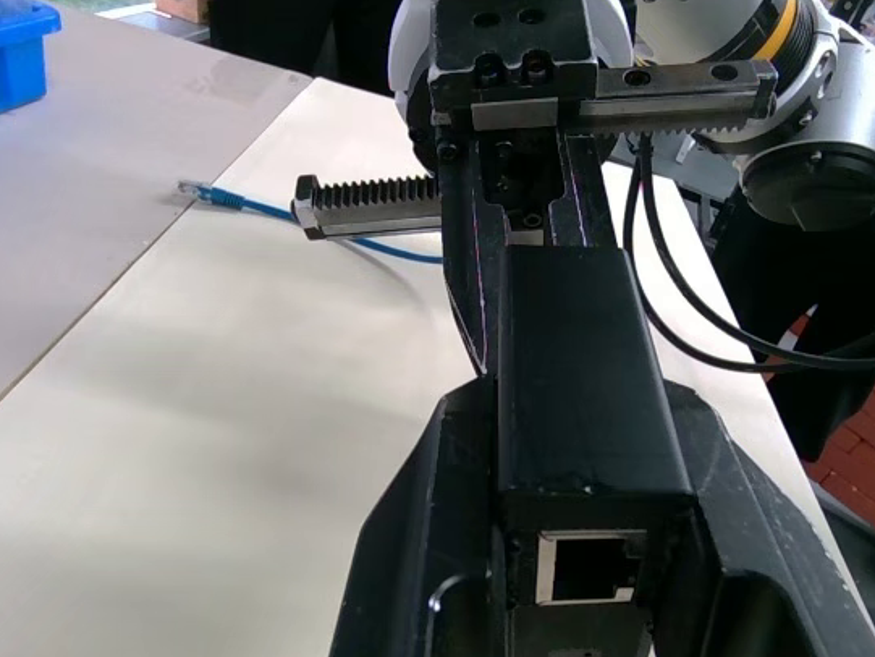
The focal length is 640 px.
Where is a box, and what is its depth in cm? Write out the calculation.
Location: (16, 36)
Edges: (25, 12), (25, 102)
Size in pixels = 102 − 12 = 90 px
True size ≈ 5.7 cm
Depth = focal length × true size ÷ size in pixels = 640 × 5.7 ÷ 90 = 40.5 cm
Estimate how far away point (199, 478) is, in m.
0.26
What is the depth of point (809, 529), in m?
0.06
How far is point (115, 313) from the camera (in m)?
0.31
